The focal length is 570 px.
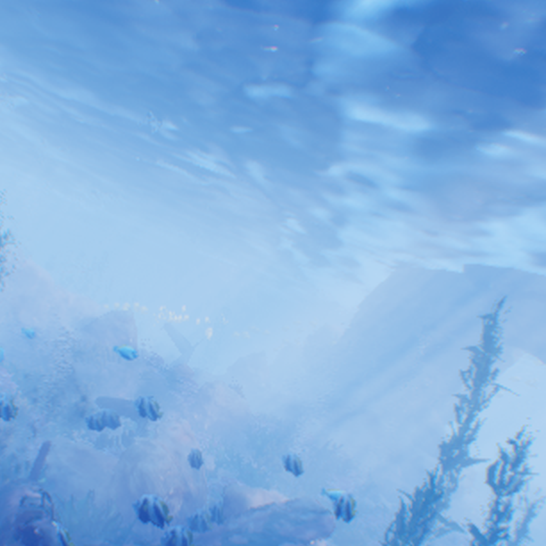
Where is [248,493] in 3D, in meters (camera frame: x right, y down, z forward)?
(-0.62, 5.77, 14.19)

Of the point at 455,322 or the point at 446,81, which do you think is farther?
the point at 455,322

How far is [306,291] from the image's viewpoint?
67.4 m

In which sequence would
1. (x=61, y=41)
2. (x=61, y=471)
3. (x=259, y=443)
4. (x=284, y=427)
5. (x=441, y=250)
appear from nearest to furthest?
(x=61, y=471) → (x=61, y=41) → (x=259, y=443) → (x=284, y=427) → (x=441, y=250)

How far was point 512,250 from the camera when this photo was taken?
25746mm

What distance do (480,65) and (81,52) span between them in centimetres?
1334

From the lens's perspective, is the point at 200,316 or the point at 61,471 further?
the point at 200,316

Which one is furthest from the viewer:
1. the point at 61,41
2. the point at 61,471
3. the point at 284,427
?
the point at 284,427

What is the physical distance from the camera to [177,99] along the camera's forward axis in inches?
866

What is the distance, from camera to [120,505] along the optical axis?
14.2 m

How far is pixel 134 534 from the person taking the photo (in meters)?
13.0

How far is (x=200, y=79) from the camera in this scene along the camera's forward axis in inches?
772

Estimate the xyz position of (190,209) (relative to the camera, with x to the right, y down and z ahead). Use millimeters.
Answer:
(-6247, -4290, 42728)

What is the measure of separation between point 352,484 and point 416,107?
14.6m

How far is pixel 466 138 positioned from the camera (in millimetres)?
17458

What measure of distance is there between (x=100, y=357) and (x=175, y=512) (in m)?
11.4

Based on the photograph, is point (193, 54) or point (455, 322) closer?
point (193, 54)

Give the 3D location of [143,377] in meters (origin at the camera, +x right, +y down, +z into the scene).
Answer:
(-5.65, 4.56, 23.92)

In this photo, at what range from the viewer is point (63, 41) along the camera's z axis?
20.5 m

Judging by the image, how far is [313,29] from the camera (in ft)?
48.4

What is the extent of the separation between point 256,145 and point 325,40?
30.1ft

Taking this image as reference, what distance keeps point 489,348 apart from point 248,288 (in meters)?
59.9

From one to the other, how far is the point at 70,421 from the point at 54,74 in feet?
45.9
